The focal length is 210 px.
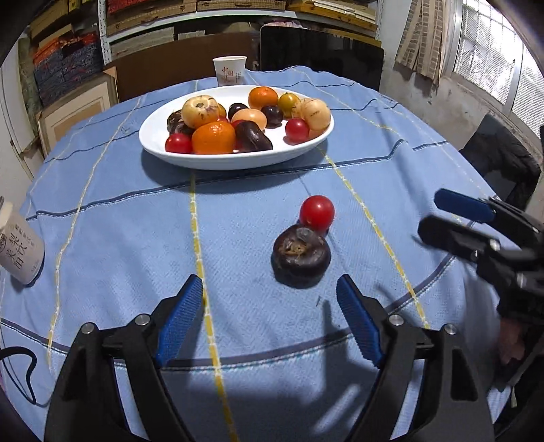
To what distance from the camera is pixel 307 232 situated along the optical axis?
144 millimetres

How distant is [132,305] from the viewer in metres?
0.121

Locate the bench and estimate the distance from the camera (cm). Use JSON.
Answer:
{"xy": [118, 238], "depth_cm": 15.5}

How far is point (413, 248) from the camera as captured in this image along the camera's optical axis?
0.163 metres

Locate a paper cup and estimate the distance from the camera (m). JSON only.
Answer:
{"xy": [229, 71], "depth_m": 0.338}

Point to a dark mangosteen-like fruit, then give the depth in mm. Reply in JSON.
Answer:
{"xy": [301, 254], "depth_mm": 134}

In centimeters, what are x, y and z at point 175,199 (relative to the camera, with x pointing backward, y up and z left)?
(-18.5, 2.4, 8.9)

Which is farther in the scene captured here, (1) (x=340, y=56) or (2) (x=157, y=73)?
(1) (x=340, y=56)

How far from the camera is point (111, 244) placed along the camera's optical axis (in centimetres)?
15.0

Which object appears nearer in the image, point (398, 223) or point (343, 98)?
point (398, 223)

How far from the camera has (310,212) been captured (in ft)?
0.501

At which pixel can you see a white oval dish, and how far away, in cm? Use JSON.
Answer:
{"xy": [316, 140], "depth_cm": 19.0}

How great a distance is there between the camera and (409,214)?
18.8cm

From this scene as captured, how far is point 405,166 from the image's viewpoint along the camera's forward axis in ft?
0.758

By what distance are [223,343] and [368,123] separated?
0.391 m

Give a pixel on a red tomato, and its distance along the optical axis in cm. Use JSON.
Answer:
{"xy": [316, 211], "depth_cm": 15.2}

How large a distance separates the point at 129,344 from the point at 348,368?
0.124 m

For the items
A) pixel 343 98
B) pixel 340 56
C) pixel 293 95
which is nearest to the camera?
pixel 293 95

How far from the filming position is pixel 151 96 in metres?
0.402

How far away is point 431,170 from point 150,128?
0.414 m

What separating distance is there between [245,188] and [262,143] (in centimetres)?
4.6

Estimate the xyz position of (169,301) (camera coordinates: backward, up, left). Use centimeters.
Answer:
(-8.7, -3.7, 4.8)
